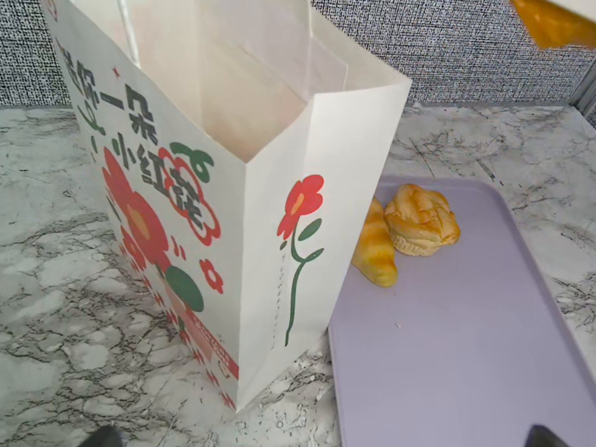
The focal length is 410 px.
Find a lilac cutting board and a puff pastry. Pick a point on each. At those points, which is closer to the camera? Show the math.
Lilac cutting board: at (460, 365), depth ~ 40.5 cm
Puff pastry: at (420, 219), depth ~ 46.4 cm
Depths: 40.5 < 46.4
Answer: lilac cutting board
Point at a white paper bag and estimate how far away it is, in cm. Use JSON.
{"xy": [219, 189], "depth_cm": 17.2}
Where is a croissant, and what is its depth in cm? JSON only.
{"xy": [372, 260], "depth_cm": 43.3}
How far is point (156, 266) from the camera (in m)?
0.319
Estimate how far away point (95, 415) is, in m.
0.326
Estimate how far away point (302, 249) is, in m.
0.253
